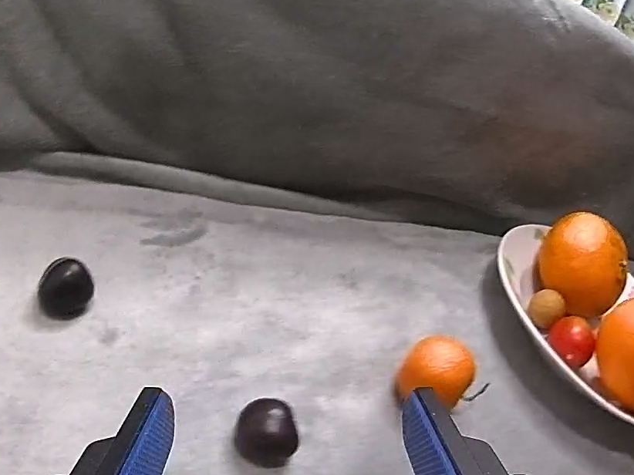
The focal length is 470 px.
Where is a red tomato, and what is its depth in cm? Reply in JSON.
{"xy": [569, 337], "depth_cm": 24.5}
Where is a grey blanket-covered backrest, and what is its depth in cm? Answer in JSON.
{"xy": [141, 2], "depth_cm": 20.5}
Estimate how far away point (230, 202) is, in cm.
28.9
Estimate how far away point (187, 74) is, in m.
0.238
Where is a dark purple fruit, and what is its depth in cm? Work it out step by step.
Pixel: (265, 434)
Endpoints: (235, 429), (298, 436)
Apparent size = √((298 - 235)² + (436 - 429)²) = 63 px
Real size ≈ 2.3 cm
Distance from the camera = focal length · real size / apparent size = 470 · 2.3 / 63 = 17.2 cm
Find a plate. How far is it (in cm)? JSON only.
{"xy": [518, 246], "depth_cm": 30.1}
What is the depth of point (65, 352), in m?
0.182
